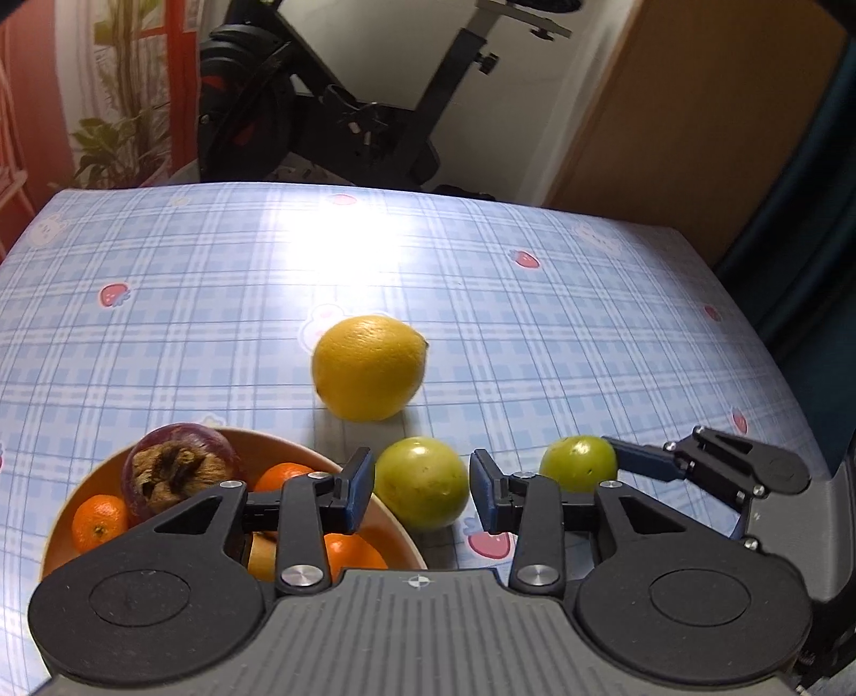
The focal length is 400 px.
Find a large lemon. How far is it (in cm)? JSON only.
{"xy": [369, 361], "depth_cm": 18.9}
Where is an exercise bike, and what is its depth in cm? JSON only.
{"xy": [254, 116], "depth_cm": 84.8}
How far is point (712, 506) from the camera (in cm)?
23.5
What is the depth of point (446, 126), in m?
1.052
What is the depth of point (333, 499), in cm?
10.3
